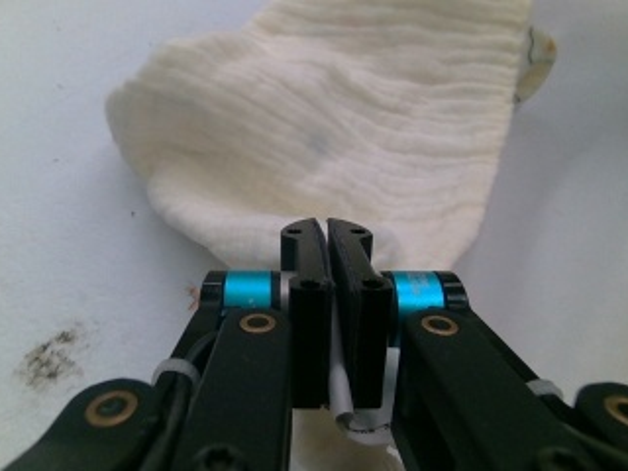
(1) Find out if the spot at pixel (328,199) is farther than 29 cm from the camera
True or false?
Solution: false
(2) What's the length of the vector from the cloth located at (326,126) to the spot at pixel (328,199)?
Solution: Roughly 3.0 cm in a straight line.
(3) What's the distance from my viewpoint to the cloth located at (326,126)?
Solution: I'd say 17.0 cm.
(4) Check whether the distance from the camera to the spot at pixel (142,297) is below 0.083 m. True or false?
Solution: false
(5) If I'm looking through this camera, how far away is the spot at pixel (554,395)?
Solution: The depth is 6.4 cm.
